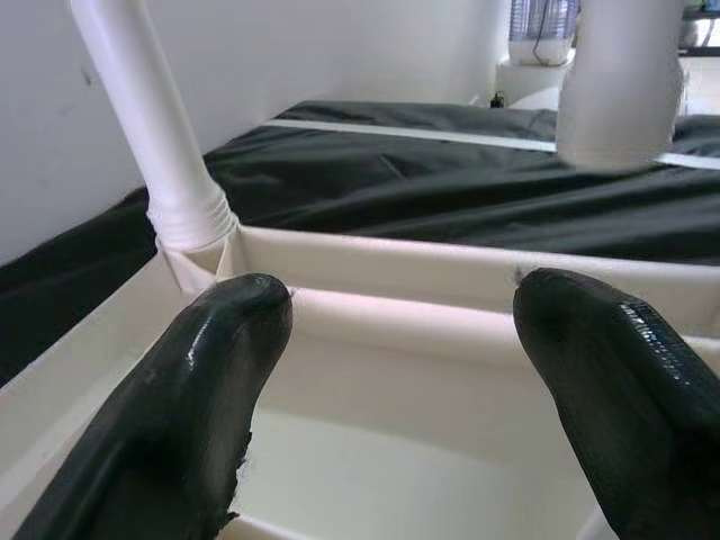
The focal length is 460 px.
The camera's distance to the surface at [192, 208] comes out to 24.7 centimeters.
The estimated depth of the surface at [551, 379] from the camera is 8.9 centimeters.
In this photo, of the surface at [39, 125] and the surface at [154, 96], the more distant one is the surface at [39, 125].
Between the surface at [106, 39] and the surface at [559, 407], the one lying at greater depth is the surface at [106, 39].
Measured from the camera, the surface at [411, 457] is 22.0 centimeters away.
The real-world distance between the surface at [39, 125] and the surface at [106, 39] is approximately 28.7 centimeters.
